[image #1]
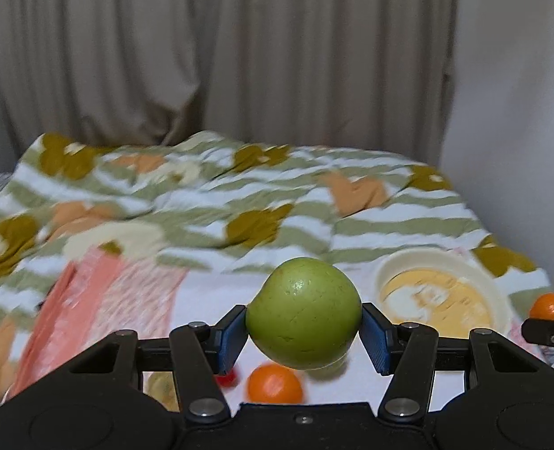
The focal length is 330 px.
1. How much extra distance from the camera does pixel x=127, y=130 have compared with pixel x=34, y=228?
50.9cm
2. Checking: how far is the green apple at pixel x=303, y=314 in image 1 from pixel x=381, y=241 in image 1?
79.0cm
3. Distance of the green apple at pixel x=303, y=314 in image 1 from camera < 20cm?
yes
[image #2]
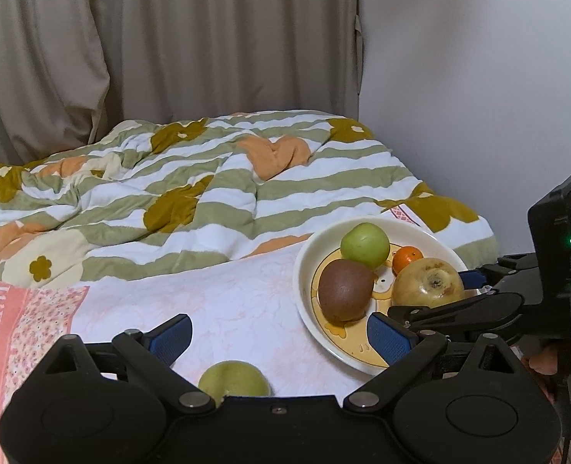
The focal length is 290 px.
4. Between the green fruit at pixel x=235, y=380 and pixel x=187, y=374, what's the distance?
7.1cm
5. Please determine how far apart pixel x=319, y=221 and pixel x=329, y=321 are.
36.9cm
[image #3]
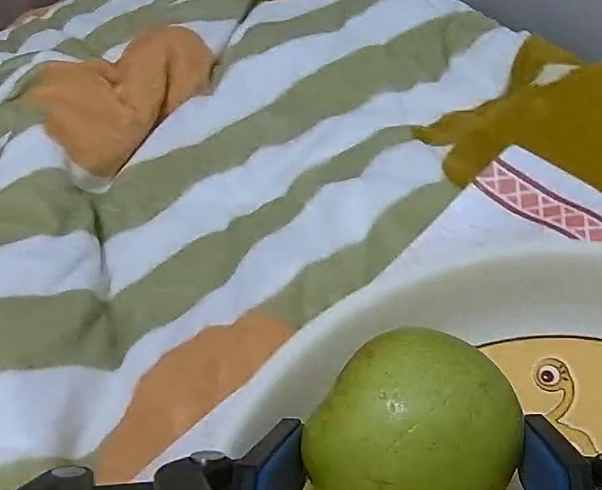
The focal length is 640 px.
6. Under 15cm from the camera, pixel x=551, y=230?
no
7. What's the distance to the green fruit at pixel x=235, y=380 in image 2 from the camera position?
18.6cm
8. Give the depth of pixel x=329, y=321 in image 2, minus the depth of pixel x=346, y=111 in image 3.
-34.1cm
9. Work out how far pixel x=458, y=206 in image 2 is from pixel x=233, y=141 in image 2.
70.6cm
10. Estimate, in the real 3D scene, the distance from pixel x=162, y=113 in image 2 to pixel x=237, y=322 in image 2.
123.3cm
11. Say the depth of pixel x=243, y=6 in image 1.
115.6cm
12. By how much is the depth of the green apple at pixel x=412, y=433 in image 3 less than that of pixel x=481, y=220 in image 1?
98.9cm
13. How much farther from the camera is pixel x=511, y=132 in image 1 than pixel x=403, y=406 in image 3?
77.1cm
